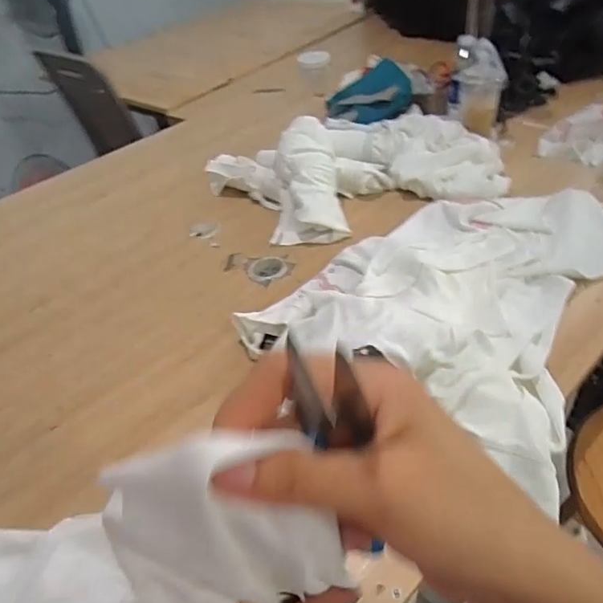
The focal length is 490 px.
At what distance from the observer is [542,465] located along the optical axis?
48.4 cm

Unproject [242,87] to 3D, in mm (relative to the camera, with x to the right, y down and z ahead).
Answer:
(-175, -639, 1559)

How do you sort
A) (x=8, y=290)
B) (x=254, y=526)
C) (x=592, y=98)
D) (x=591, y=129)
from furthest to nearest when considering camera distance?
1. (x=592, y=98)
2. (x=591, y=129)
3. (x=8, y=290)
4. (x=254, y=526)

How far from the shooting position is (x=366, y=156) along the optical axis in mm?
1024

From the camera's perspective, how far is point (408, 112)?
1132 mm

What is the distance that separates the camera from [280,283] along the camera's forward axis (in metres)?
0.816

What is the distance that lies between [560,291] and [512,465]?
30.9cm

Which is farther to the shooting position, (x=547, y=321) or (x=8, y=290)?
(x=8, y=290)

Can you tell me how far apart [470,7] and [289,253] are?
0.922 meters

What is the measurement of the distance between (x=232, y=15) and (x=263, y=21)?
0.120 metres

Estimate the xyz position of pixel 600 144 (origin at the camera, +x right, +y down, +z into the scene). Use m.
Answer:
(0.614, -0.321, 0.997)

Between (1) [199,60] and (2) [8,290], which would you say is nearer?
(2) [8,290]

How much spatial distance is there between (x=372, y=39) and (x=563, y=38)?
2.926ft

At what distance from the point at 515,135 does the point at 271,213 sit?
0.641 m

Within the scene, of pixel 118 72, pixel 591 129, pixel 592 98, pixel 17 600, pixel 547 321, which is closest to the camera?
pixel 17 600

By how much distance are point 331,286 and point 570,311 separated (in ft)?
1.132

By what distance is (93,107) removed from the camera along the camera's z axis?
1792 millimetres

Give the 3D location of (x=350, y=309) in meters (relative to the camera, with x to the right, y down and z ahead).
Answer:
(0.062, 0.011, 0.616)

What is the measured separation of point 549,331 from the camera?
643 millimetres

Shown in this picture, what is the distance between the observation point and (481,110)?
1.106 meters

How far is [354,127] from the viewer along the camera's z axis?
105.4cm

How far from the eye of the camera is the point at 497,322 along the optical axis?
0.638 metres

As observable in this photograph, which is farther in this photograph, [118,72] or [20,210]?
[118,72]
